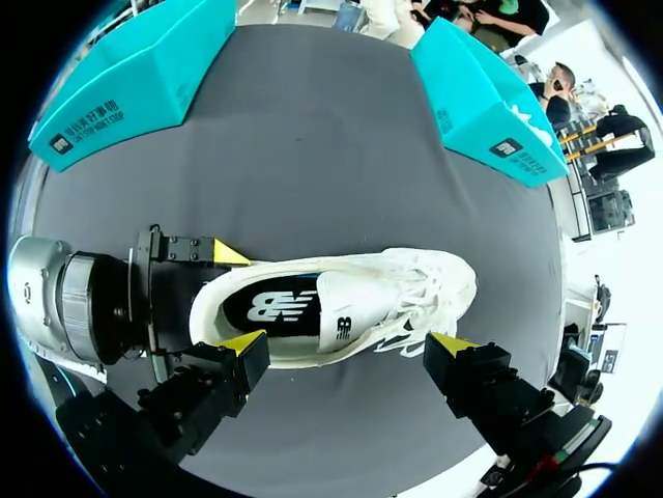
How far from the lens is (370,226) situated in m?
0.25

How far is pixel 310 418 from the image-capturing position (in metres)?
0.20

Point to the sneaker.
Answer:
(342,306)

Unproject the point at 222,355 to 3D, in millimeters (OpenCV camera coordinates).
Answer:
(-47, 38, 66)

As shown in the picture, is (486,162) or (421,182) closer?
(421,182)

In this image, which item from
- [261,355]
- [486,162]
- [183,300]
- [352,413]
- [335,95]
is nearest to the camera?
[261,355]

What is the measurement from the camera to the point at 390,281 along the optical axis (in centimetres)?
17.7

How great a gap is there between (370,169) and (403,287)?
15.7 centimetres

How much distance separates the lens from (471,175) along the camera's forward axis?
322mm

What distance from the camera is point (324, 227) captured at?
0.764 feet

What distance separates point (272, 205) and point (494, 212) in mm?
373

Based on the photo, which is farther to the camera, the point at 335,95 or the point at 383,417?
the point at 335,95

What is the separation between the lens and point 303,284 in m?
0.18

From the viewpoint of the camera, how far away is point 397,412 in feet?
0.78

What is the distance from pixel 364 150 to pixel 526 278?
43.3 centimetres

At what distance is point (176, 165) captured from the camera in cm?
18.2

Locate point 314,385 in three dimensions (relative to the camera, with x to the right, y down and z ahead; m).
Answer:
(-0.037, 0.145, 0.210)

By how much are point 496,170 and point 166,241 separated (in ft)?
1.78
